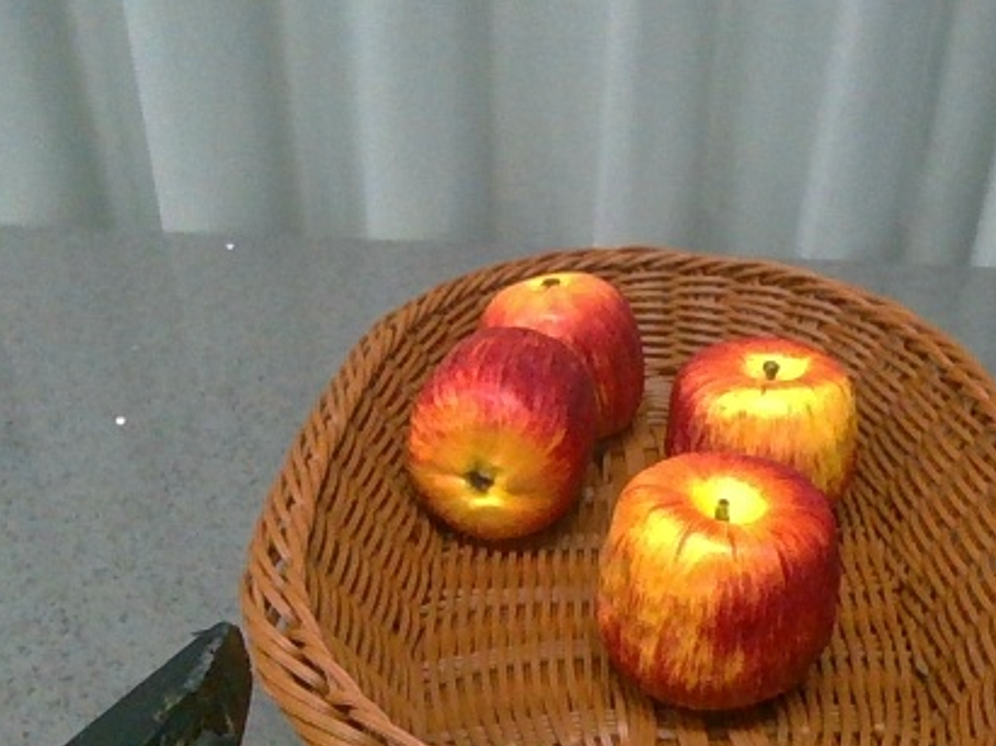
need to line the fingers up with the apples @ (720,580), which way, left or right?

right

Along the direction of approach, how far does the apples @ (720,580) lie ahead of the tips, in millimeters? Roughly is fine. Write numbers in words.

one hundred seventeen millimetres

